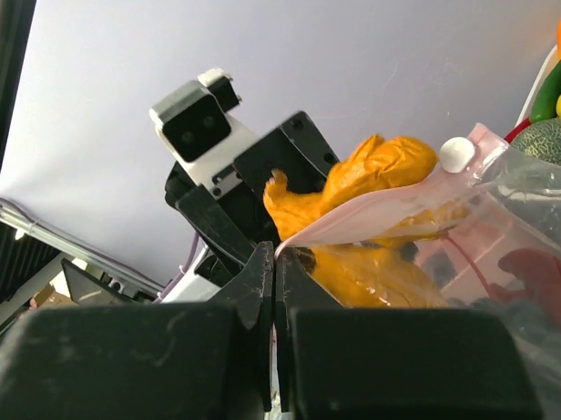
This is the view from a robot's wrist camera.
From where this photo was taken, how far away is the spot at pixel [20, 210]?
86.3 cm
From where this photo was taken, how far away is the spot at pixel [341, 7]?
60.9 cm
How much distance lies between the spot at pixel [266, 58] and the spot at pixel [153, 135], point to point?
28.3 cm
How far back from the lens is the spot at pixel [313, 54]?
64.7 cm
